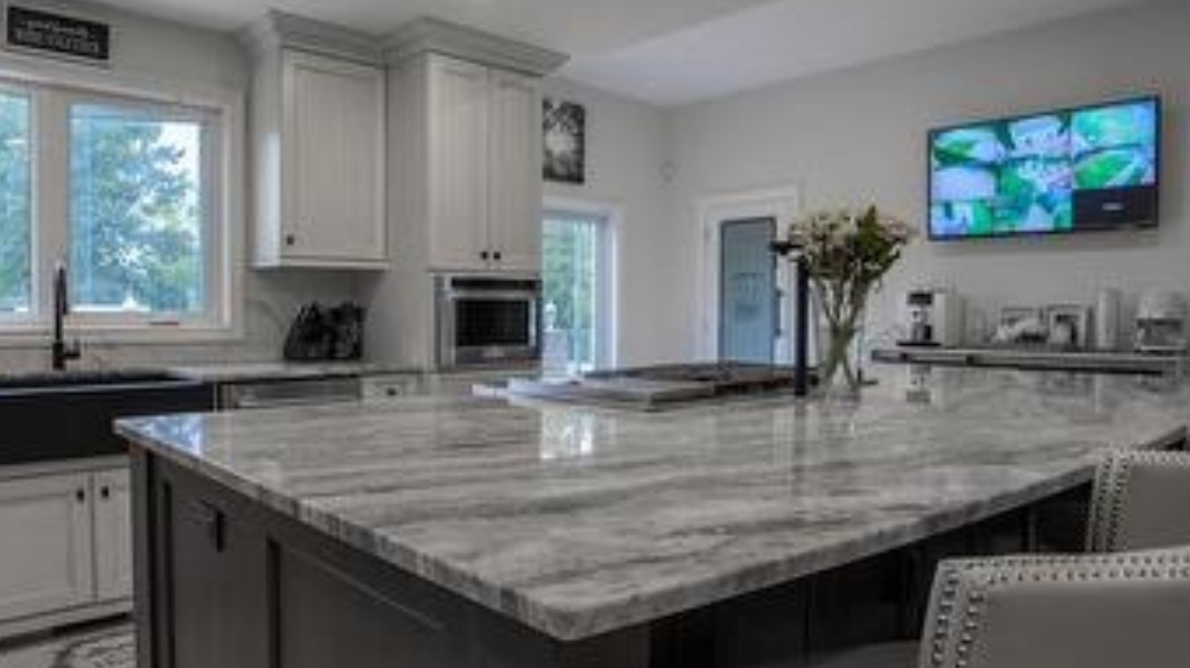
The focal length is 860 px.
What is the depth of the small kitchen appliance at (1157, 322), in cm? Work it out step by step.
Edge pixels: (1161, 290), (1161, 353)
True size ≈ 28.5 cm
Size in pixels = 353 − 290 = 63 px
Distance from the camera = focal length × true size ÷ size in pixels = 860 × 28.5 ÷ 63 = 389.0 cm
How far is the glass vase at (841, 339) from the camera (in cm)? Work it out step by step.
Edge pixels: (830, 299), (830, 391)
True size ≈ 25.2 cm
Size in pixels = 391 − 299 = 92 px
Distance from the camera = focal length × true size ÷ size in pixels = 860 × 25.2 ÷ 92 = 235.6 cm
